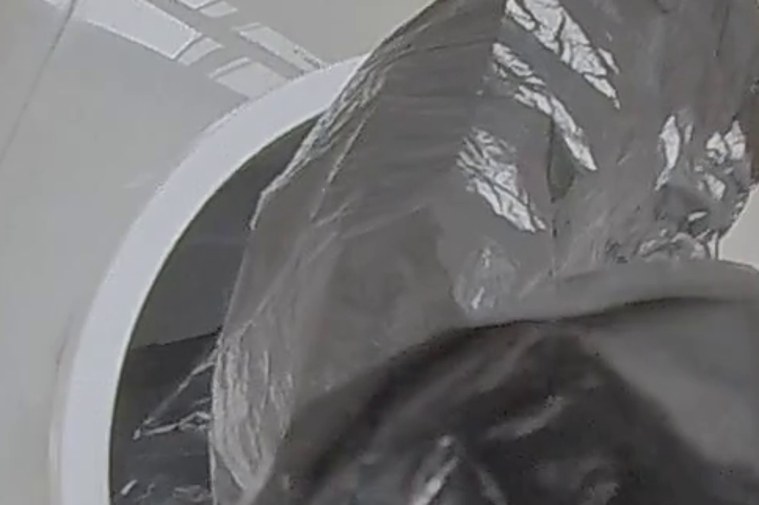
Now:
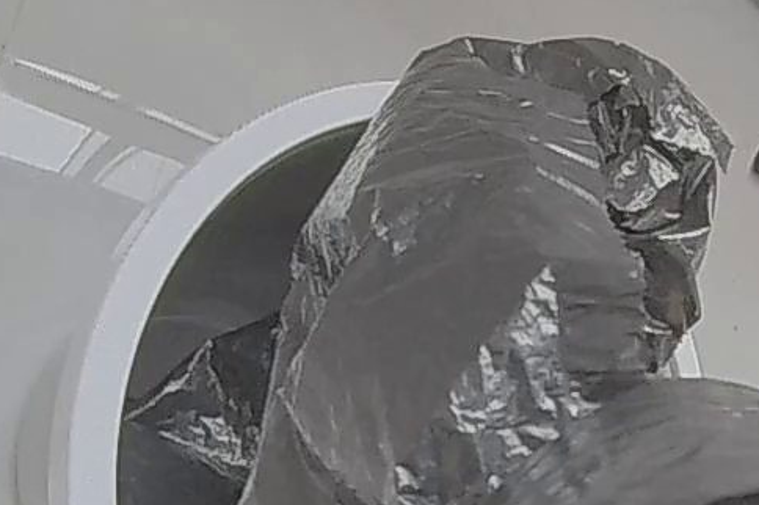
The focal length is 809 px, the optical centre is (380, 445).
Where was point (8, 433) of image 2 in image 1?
[60, 329]
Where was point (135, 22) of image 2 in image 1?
out of view
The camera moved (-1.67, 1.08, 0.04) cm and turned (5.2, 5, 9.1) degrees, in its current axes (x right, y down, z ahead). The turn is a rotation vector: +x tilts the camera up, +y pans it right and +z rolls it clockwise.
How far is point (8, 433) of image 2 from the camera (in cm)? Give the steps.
Match in image 1: (60, 329)
Lens distortion: too large to triangulate
Estimated depth ≈ 38.3 cm
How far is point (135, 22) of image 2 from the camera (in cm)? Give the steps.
Match in image 1: out of view, so can't triangulate
Estimated depth ≈ 41.5 cm
